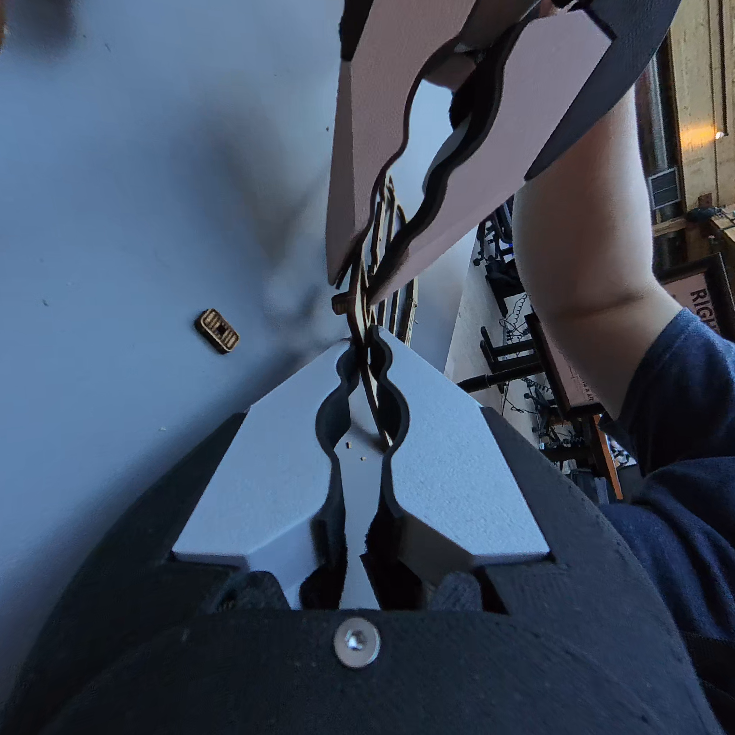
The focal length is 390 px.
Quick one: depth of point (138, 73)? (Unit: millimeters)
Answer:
about 113 millimeters
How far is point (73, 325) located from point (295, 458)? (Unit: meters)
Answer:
about 0.06 meters
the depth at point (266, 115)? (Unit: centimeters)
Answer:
about 16 centimeters
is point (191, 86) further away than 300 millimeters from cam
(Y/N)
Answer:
N
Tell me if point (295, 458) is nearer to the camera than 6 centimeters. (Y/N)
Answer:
N
